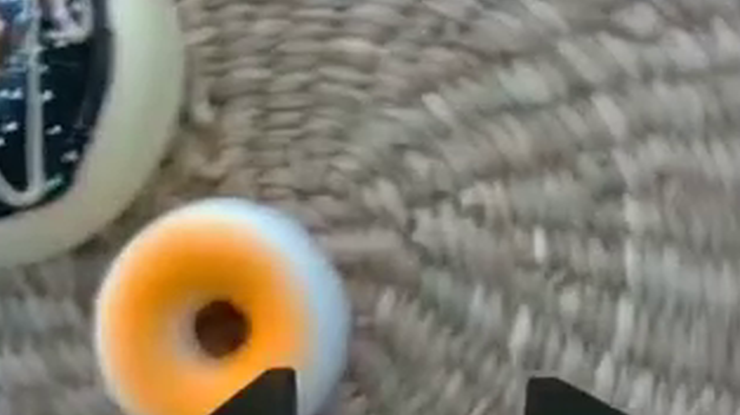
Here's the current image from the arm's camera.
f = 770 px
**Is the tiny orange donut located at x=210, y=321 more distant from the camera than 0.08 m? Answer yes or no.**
yes

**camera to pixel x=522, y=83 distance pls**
about 0.171 m

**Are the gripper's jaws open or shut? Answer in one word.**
Open

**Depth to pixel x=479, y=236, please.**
about 0.169 m

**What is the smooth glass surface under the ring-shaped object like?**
The surface isn't smooth glass; it looks coarse and woven.

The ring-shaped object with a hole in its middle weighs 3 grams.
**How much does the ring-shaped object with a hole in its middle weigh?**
The ring-shaped object weighs 3 grams.

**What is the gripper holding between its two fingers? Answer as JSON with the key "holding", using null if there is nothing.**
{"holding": null}

